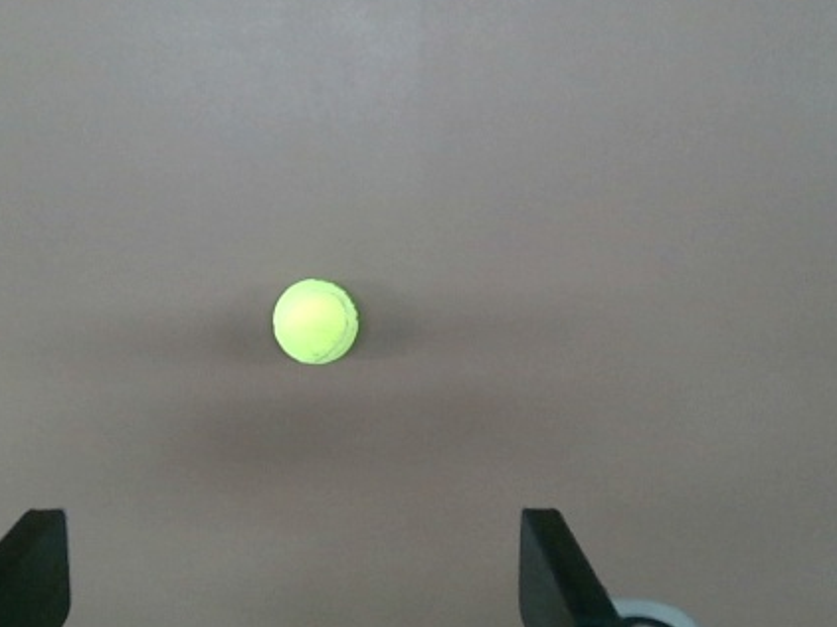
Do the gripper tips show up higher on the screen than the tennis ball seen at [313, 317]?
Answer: no
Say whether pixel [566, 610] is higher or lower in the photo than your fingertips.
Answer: lower
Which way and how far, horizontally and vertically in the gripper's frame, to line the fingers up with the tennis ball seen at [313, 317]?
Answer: left 1.4cm; down 3.9cm
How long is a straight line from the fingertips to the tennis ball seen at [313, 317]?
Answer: 41.9cm
